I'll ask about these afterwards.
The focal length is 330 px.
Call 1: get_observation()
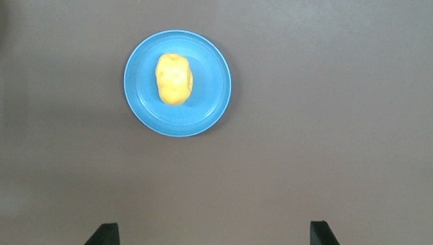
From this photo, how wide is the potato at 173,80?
about 6.1 cm
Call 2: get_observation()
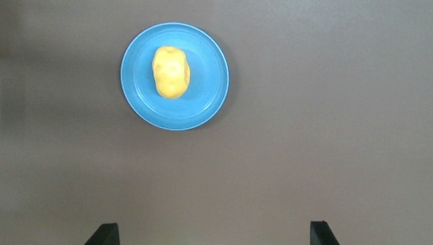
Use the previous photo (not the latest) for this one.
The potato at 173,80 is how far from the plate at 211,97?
about 8.7 cm
